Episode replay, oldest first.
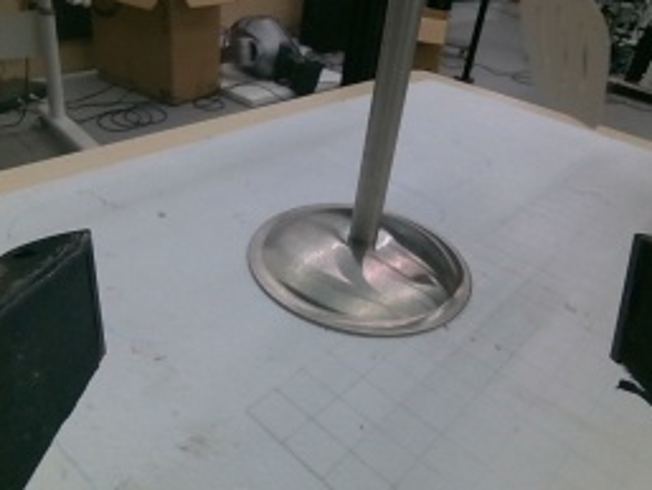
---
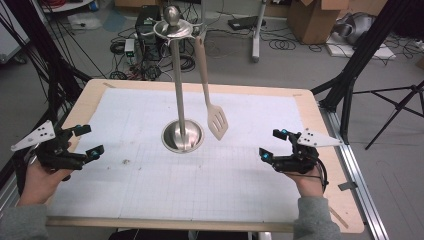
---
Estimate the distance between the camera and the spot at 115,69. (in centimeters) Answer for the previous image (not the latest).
Roughly 230.4 cm.
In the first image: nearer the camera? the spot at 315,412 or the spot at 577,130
The spot at 315,412.
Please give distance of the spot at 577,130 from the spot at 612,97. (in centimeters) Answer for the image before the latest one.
Roughly 291.3 cm.
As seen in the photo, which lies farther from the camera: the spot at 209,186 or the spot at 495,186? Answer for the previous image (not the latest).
The spot at 495,186.
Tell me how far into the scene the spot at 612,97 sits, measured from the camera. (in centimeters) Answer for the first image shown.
Roughly 317.0 cm.
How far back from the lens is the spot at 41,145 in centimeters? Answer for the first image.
Roughly 179.3 cm.
